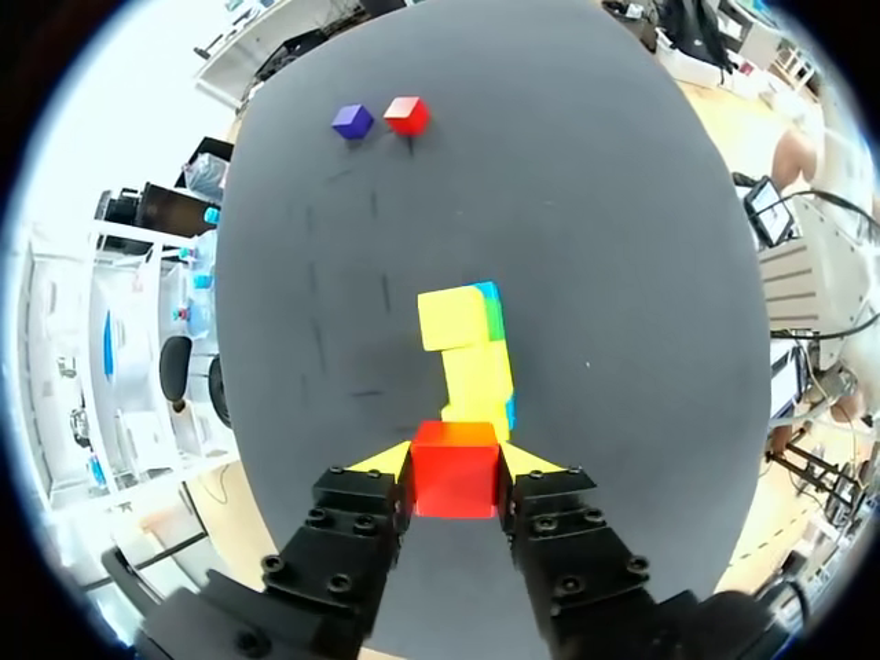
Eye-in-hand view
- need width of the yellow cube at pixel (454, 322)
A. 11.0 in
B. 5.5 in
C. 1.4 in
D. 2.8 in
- C. 1.4 in
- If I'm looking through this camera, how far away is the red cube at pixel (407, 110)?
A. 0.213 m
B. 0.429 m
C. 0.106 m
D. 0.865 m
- A. 0.213 m
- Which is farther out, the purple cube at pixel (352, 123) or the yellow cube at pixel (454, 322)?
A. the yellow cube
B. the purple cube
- B. the purple cube
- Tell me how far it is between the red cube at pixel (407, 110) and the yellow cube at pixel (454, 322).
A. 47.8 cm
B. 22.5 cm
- B. 22.5 cm
